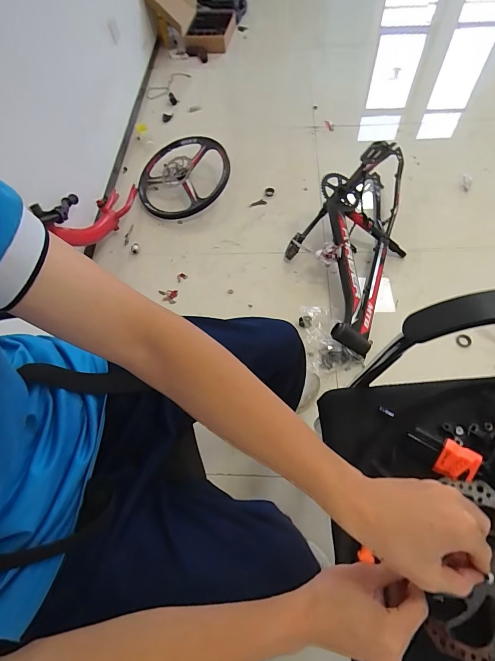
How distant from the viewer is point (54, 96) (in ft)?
5.194

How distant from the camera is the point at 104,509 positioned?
437 mm

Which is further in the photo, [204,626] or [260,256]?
[260,256]

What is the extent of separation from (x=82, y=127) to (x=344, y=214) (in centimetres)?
129.7

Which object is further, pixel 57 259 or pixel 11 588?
pixel 11 588

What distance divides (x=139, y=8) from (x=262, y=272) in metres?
1.765

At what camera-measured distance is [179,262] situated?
4.568 ft

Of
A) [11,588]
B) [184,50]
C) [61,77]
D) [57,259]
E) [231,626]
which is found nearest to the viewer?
[57,259]

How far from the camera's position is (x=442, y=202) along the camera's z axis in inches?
60.11

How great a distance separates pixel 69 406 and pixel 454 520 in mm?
441

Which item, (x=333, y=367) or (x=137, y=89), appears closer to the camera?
(x=333, y=367)

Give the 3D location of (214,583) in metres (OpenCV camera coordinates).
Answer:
(-0.038, 0.294, 0.403)

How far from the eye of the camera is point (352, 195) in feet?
4.242

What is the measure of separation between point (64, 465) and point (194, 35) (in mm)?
2441

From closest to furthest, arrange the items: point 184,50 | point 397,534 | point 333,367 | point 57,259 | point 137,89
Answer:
1. point 57,259
2. point 397,534
3. point 333,367
4. point 137,89
5. point 184,50

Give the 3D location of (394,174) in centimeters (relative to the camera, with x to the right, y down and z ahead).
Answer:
(57.8, -61.3, 135.6)

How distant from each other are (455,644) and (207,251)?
49.95 inches

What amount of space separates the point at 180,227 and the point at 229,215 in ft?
0.751

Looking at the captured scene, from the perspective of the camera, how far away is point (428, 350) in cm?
119.0

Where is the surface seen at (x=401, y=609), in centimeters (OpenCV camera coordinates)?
(13.7, 24.9, 30.8)

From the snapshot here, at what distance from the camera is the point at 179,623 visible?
12.53 inches

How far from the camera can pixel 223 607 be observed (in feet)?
1.101

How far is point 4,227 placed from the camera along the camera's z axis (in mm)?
223
